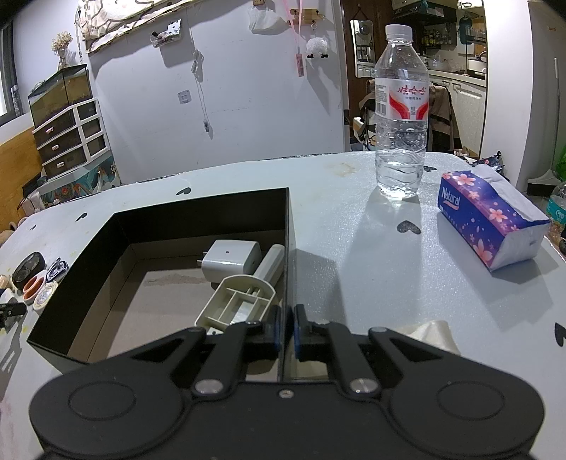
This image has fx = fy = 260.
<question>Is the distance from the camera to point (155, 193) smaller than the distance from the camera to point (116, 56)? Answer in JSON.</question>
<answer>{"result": true}</answer>
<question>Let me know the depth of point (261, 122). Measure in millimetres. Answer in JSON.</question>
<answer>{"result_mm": 1004}</answer>
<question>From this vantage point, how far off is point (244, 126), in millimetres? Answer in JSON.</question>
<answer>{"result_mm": 1013}</answer>
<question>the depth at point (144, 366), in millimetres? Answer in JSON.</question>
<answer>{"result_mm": 57}</answer>
